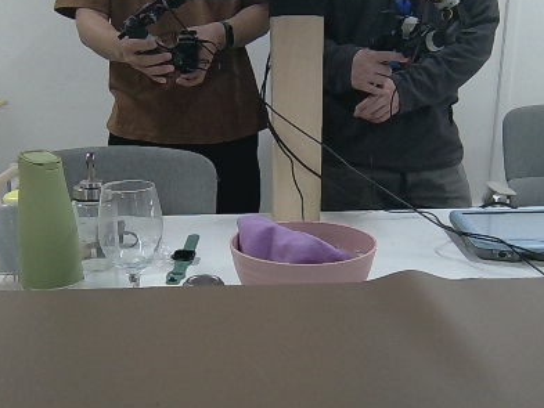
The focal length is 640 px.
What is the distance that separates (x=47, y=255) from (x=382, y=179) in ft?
3.470

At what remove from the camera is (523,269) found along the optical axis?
1032 millimetres

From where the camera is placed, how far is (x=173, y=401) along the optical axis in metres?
0.459

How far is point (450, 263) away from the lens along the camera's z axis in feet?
3.482

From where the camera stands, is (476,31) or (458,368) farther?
(476,31)

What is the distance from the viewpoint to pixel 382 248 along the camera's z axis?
45.06 inches

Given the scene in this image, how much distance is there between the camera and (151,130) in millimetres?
1616

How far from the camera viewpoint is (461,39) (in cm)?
152.1

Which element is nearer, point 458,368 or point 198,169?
point 458,368

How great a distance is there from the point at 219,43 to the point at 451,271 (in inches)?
32.98

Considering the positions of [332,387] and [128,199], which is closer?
[332,387]

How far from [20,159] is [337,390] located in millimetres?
446

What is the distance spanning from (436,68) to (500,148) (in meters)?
1.268

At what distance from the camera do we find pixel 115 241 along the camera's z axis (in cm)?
73.2

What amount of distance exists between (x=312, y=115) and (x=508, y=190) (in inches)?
44.36

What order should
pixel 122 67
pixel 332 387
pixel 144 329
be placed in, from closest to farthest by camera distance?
pixel 332 387 → pixel 144 329 → pixel 122 67

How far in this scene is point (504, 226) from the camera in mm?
1175

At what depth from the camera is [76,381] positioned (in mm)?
488

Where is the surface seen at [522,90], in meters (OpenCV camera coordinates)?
(0.996, -0.449, 2.625)

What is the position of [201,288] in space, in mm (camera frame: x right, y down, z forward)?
(-74, 89, 672)

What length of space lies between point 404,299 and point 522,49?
7.306ft

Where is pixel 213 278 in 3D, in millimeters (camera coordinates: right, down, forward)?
(-77, 99, 844)

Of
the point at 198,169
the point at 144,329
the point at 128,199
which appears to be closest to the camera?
the point at 144,329
